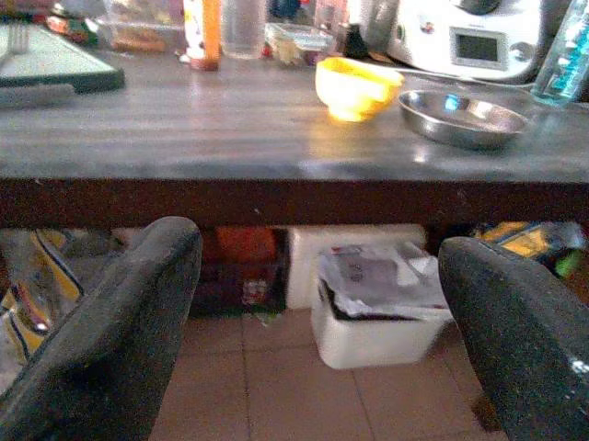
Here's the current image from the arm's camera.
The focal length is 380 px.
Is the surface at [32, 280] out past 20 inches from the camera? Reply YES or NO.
YES
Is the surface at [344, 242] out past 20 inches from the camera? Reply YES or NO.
YES
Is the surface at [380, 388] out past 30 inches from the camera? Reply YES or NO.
YES
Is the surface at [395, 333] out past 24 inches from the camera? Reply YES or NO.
YES
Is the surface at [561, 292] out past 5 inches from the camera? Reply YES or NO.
NO
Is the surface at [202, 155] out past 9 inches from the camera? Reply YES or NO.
YES
